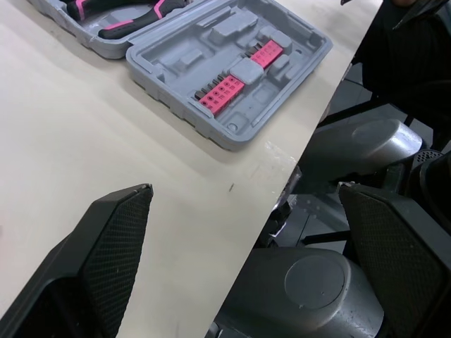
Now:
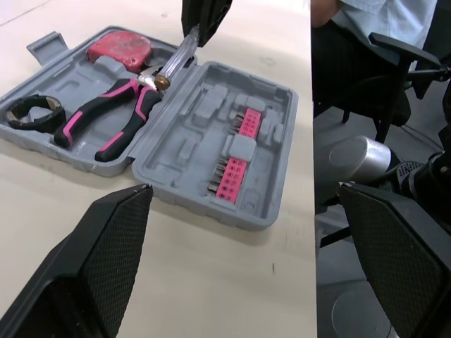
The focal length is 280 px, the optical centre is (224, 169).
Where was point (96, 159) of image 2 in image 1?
[98, 35]
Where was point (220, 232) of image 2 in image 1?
[192, 139]
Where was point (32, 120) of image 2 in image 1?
out of view
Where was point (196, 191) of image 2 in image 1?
[184, 95]
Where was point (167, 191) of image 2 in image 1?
[152, 81]
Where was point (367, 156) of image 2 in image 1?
[392, 139]
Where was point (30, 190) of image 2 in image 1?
[32, 47]
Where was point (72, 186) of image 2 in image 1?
[70, 56]
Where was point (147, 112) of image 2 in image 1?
[165, 13]
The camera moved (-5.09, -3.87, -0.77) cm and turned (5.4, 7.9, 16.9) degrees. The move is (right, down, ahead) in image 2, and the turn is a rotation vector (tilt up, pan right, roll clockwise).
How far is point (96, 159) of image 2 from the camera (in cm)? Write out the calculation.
Match in image 1: (98, 35)
Lens distortion: small
Without the rotation = (98, 35) rotated by (-5.4, -7.9, -16.9) degrees = (22, 106)
Disparity in x = 22 - 96 = -74 px
Pixels from centre = 22 - 224 = -202 px
Depth = (focal length * move right - pixels from centre * move ahead) / disparity = (280 * (-5.09) - (-202) * (-0.77)) / (-74) = (-1425.2 - 155.54) / (-74) = -1580.74 / (-74) = 21.4 cm
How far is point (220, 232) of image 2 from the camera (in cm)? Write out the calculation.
Match in image 1: (192, 139)
Lens distortion: small
Without the rotation = (192, 139) rotated by (-5.4, -7.9, -16.9) degrees = (149, 181)
Disparity in x = 149 - 220 = -71 px
Pixels from centre = 149 - 224 = -75 px
Depth = (focal length * move right - pixels from centre * move ahead) / disparity = (280 * (-5.09) - (-75) * (-0.77)) / (-71) = (-1425.2 - 57.75) / (-71) = -1482.95 / (-71) = 20.9 cm
